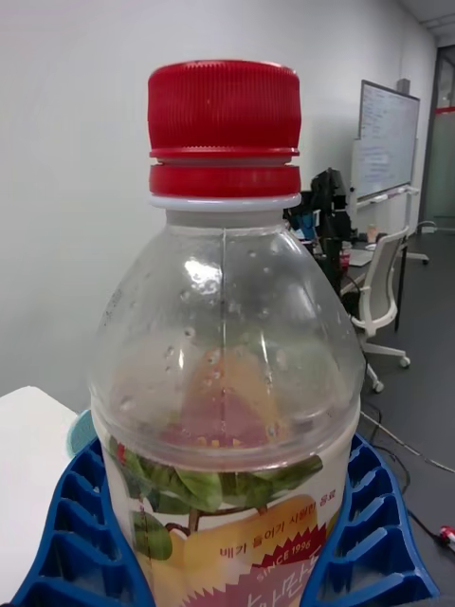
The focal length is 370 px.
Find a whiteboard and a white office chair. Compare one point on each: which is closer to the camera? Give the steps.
Whiteboard: at (388, 142), depth ≈ 345.1 cm
White office chair: at (380, 285), depth ≈ 220.5 cm
Compare the depths: 220.5 < 345.1
Closer: white office chair
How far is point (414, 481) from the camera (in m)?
1.581
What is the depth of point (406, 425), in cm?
191.2
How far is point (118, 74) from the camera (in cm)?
155.9
